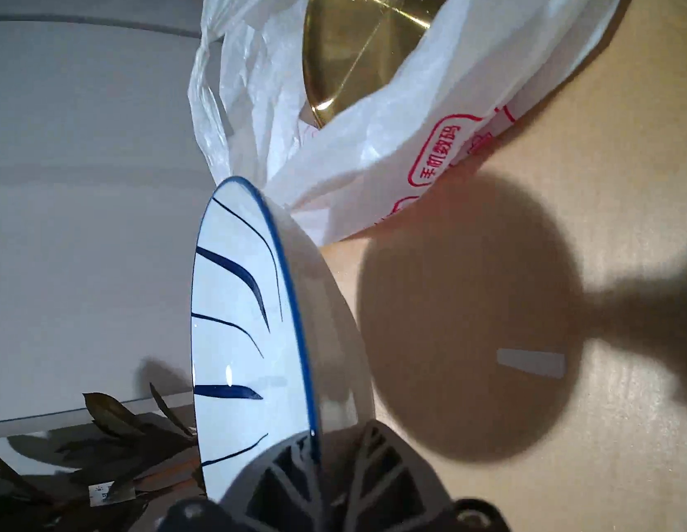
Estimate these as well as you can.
From where the camera stands, is the spot at pixel (444, 116) or the gold metal plate near (365, 21) closer?
the spot at pixel (444, 116)
What's the as-the-crow-flies distance from the white plastic bag near (400, 141) to the gold metal plate near (365, 21)?
roughly 19.3 cm
Say the depth of the white plastic bag near (400, 141).
roughly 19.3 cm
what is distance of the spot at pixel (524, 74) to the camera
roughly 18.4 cm
What's the range from the camera to the spot at pixel (63, 375)?
roughly 126.3 cm
Judging from the image, how far is the spot at pixel (406, 72) from the spot at pixel (684, 182)?
roughly 13.6 cm
For this photo, is the spot at pixel (684, 182) or the spot at pixel (259, 17) closer to the camera?
the spot at pixel (684, 182)
distance from the spot at pixel (524, 74) to the spot at pixel (444, 116)?
roughly 4.3 cm
